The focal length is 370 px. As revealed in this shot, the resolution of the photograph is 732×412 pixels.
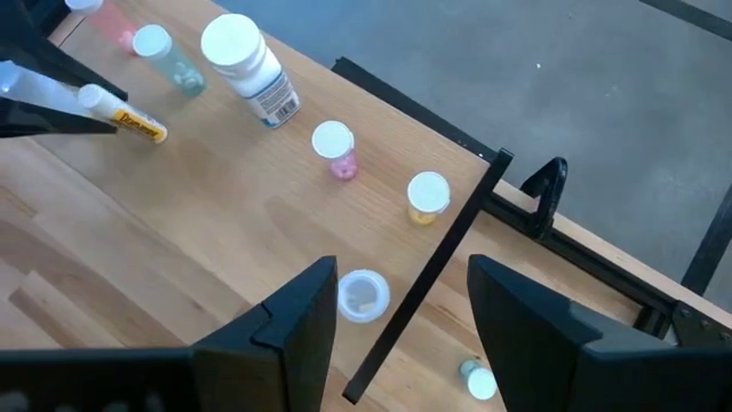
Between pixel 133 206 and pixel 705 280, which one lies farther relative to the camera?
pixel 705 280

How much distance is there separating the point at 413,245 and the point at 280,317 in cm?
22.6

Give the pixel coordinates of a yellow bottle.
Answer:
[427, 197]

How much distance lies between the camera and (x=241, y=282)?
290 millimetres

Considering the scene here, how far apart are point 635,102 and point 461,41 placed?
667mm

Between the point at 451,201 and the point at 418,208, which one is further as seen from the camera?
the point at 451,201

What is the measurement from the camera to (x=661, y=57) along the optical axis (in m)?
1.363

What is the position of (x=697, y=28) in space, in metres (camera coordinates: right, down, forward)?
(1.211, -0.670, 1.380)

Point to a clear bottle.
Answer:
(360, 294)

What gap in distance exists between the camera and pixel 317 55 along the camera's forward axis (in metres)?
1.441

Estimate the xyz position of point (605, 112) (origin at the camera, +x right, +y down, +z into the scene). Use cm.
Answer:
(83.4, -33.9, 132.6)

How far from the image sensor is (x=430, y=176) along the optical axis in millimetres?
237

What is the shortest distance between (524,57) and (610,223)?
676 millimetres

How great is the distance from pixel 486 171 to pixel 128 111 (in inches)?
10.51

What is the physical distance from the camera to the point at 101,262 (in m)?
0.455

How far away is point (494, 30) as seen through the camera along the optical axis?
1.423 m

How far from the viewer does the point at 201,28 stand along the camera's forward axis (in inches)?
13.70

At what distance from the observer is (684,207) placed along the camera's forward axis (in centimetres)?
123.6

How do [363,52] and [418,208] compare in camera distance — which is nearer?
[418,208]
